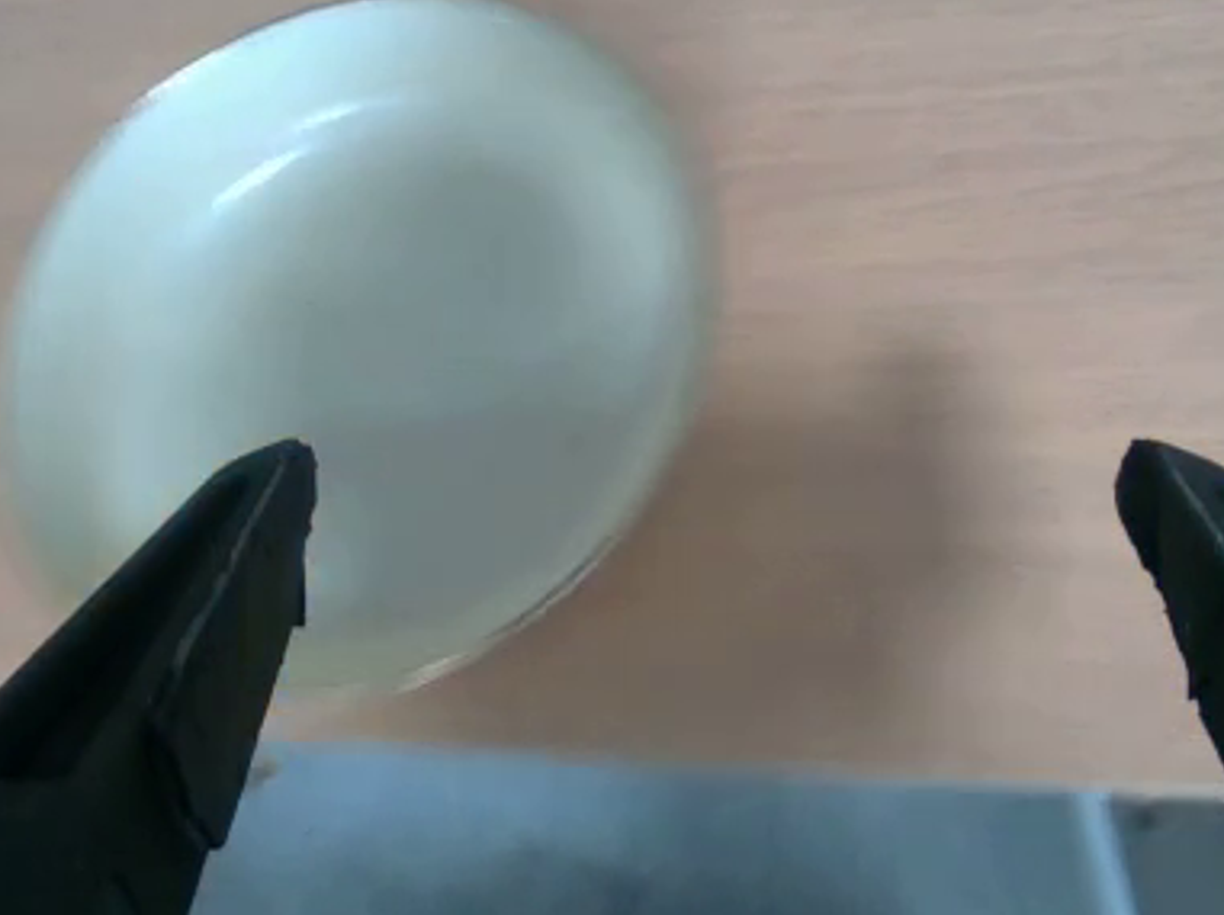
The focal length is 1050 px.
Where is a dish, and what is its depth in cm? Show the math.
Location: (361, 338)
Endpoints: (62, 196), (658, 475)
Size in the image = sqrt((658 - 62)^2 + (475 - 196)^2) = 658 px
Physical size: about 14.8 cm
Depth = focal length * physical size / size in the image = 1050 * 14.8 / 658 = 23.6 cm
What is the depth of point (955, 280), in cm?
22.2
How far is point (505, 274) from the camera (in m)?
0.241
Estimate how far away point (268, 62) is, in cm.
24.0
